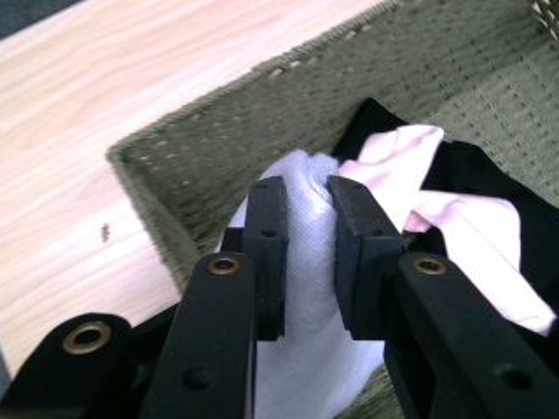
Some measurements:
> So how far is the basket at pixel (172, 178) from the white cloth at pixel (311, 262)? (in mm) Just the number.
192
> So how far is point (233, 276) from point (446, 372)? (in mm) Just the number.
39
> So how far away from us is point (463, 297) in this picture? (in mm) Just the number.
66
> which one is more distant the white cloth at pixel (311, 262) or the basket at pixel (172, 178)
basket
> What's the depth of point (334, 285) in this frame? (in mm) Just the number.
100
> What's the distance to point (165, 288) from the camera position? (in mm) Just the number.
305
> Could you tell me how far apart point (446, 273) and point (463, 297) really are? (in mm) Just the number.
9
